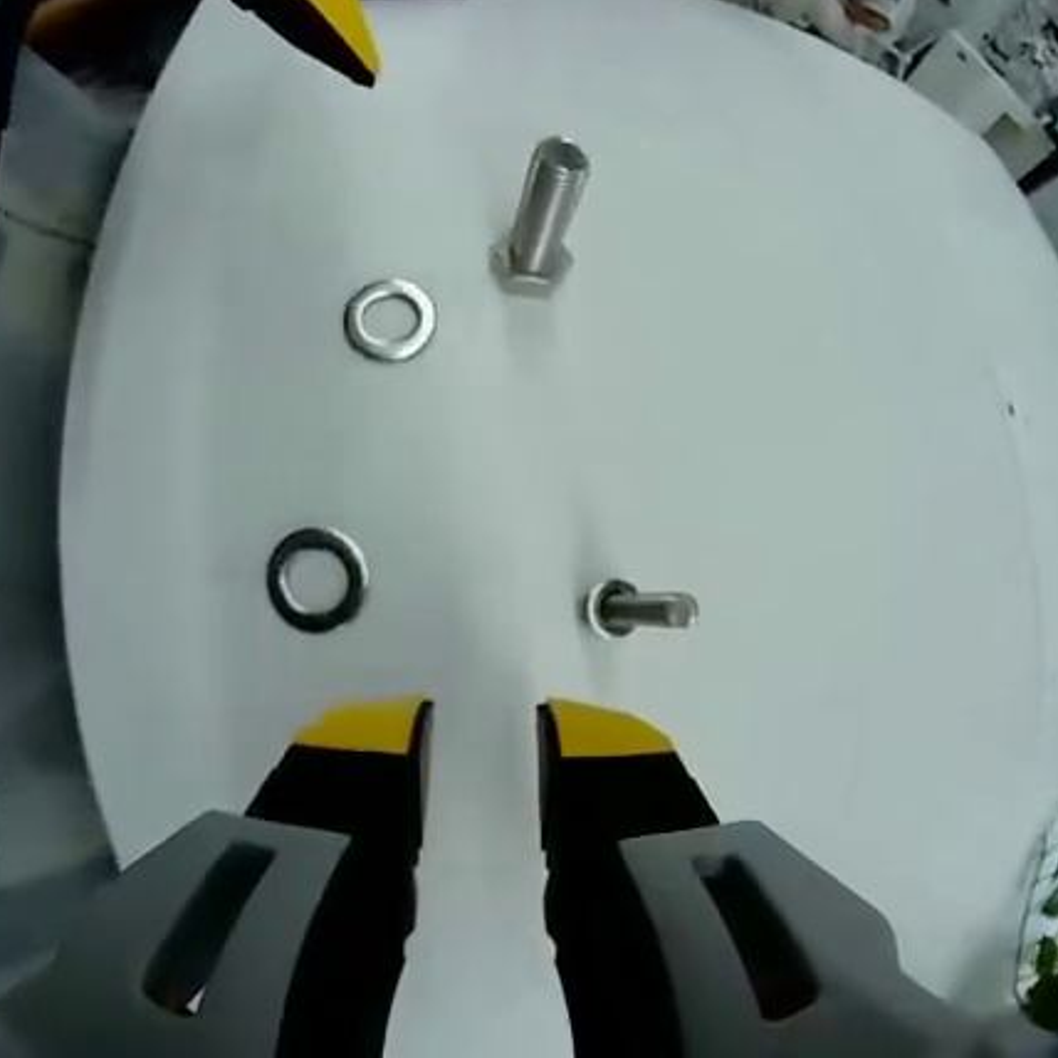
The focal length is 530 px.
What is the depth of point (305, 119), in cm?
22.2
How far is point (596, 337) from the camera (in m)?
0.20
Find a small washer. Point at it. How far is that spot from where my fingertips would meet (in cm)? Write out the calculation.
Where the fingertips would meet: at (478, 715), depth ≈ 12.5 cm
Small washer: at (389, 290), depth ≈ 19.6 cm
Forward = object depth - fingertip depth = 19.6 - 12.5 = 7.1 cm
Right of the fingertips ≈ -3.3 cm
Down from the fingertips ≈ -13.4 cm
Distance = √(forward² + right² + down²) = √(7.1² + (-3.3)² + (-13.4)²) = 15.5 cm
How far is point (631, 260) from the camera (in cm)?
21.2
